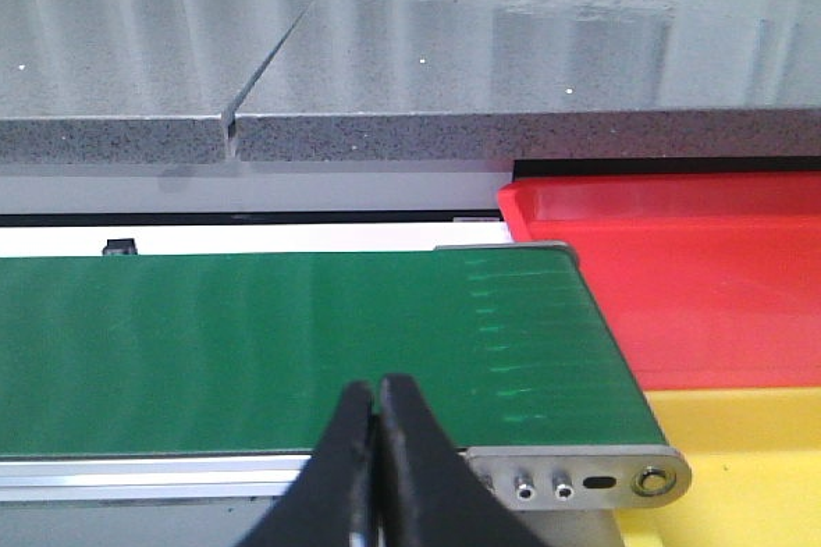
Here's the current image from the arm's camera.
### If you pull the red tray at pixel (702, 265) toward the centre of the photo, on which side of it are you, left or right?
Left

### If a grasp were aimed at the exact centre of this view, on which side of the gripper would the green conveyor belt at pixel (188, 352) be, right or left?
Left

